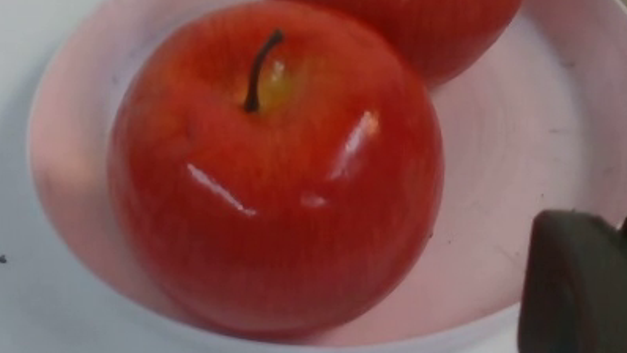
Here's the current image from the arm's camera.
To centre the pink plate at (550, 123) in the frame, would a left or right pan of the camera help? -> Right.
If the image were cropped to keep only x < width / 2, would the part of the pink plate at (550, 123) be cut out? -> Yes.
